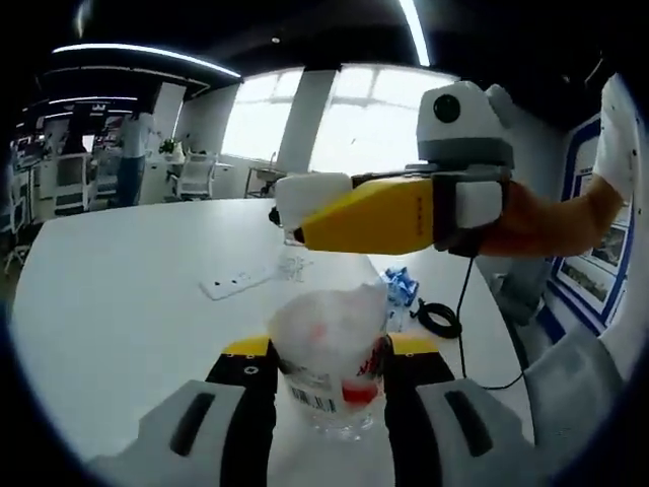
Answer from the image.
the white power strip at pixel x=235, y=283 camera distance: 354 mm
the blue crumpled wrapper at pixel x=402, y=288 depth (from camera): 467 mm
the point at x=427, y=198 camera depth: 70 mm
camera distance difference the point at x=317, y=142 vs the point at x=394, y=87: 610 mm
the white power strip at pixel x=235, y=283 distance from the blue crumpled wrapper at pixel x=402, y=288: 357 mm
